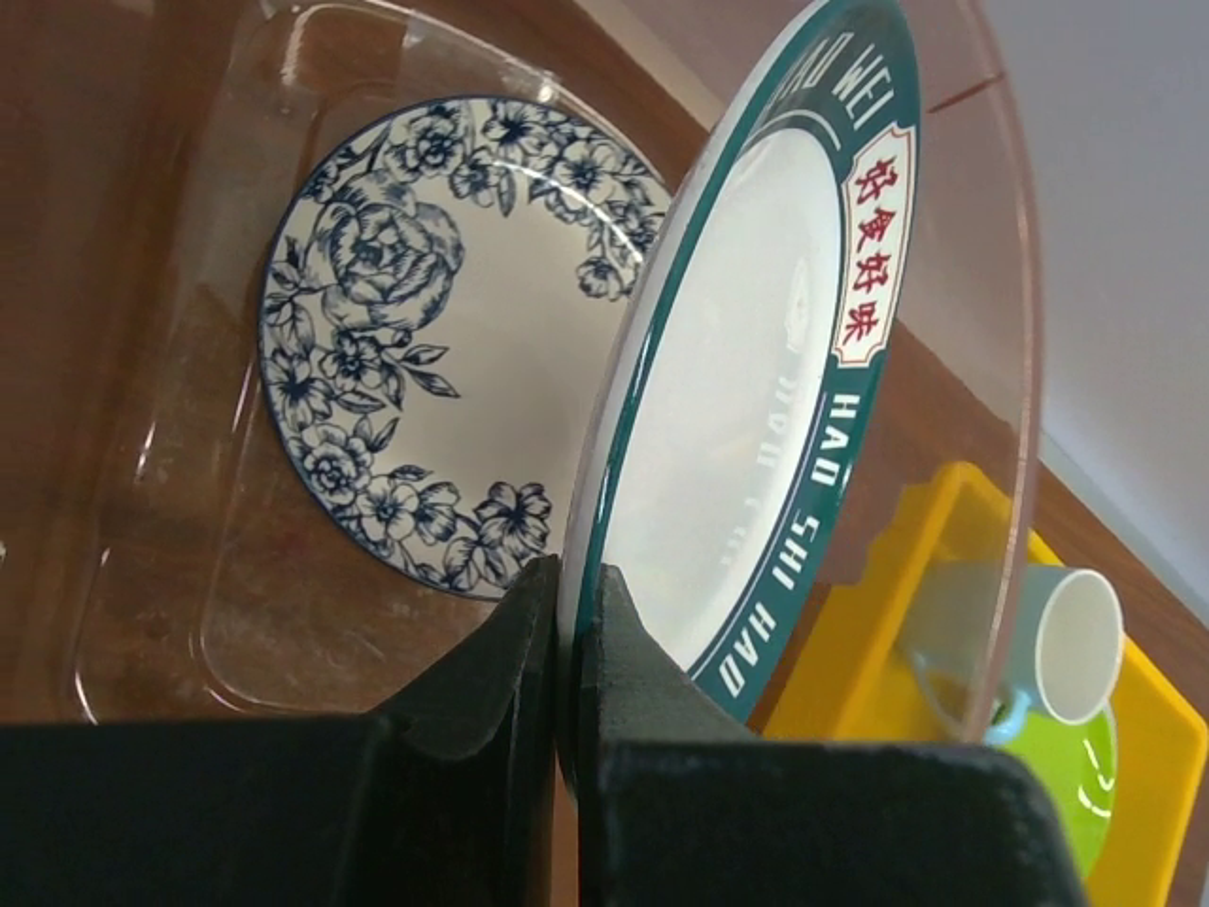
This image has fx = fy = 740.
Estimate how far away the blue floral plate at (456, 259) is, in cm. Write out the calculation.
True span ≈ 19.8 cm
Opposite edges: (368, 550), (508, 101)
Apparent span = √((508 − 368)² + (550 − 101)²) = 470 px
Depth = focal length × true span ÷ apparent span = 740 × 19.8 ÷ 470 = 31.2 cm
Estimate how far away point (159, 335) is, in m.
0.27
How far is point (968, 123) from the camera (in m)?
0.27
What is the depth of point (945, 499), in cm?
40.4
